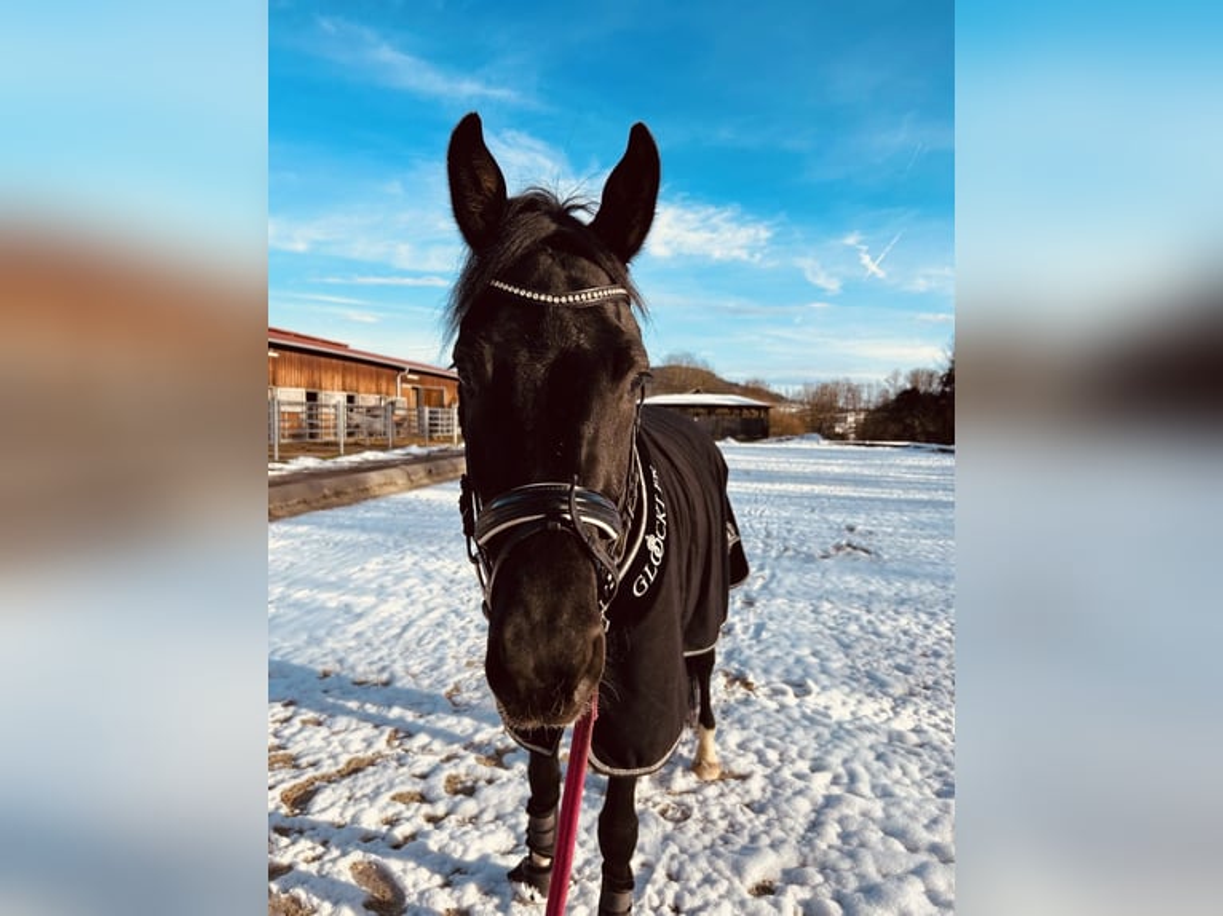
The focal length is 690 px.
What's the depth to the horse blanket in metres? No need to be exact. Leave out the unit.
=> 2.0
